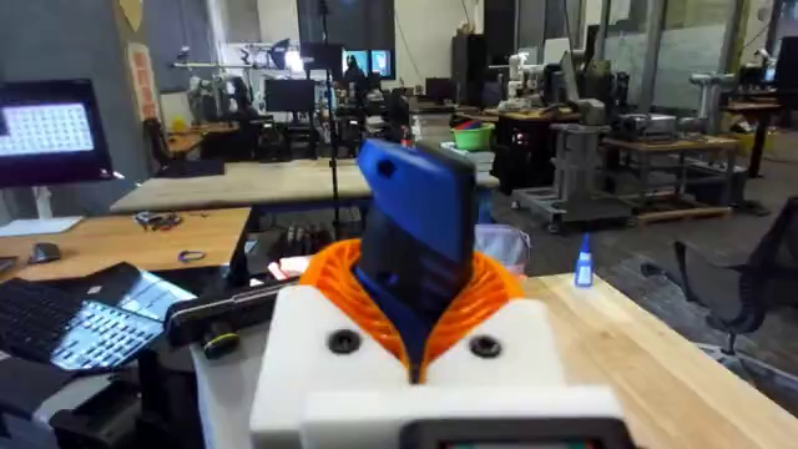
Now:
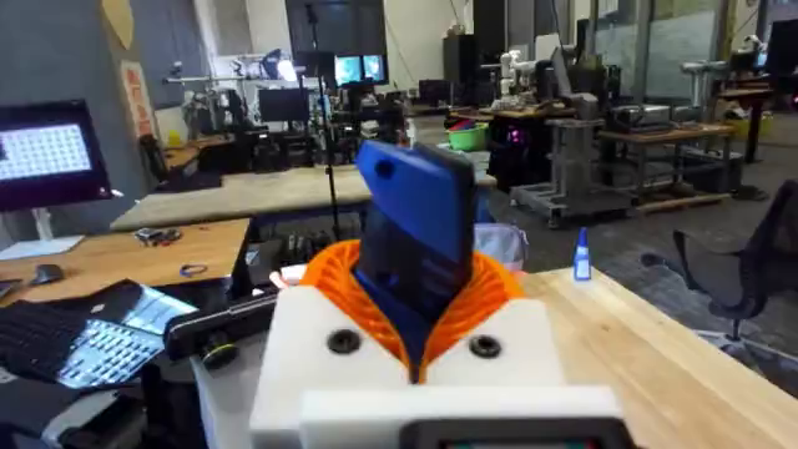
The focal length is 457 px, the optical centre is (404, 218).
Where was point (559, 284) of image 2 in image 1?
[560, 289]
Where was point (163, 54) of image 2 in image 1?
[171, 38]
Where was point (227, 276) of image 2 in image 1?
[225, 264]
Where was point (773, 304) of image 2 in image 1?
[770, 321]
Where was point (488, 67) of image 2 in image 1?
[496, 68]
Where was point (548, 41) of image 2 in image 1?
[557, 45]
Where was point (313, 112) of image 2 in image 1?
[318, 105]
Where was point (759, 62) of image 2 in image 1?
[767, 77]
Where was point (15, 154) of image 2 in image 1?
[18, 130]
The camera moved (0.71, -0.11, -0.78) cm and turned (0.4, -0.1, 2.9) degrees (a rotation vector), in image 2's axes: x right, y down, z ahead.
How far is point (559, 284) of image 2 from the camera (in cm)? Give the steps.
Same point in image 1: (560, 289)
Lens distortion: small
Without the rotation = (560, 289) rotated by (-0.4, 0.1, -2.9) degrees = (565, 284)
Disparity in x = 565 - 559 = 6 px, too small to triangulate
Depth ≈ 95.7 cm
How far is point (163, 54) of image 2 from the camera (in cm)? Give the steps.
Same point in image 1: (171, 38)
Lens distortion: small
Without the rotation = (171, 38) rotated by (-0.4, 0.1, -2.9) degrees = (164, 54)
Disparity in x = 164 - 163 = 1 px, too small to triangulate
Depth ≈ 432.2 cm
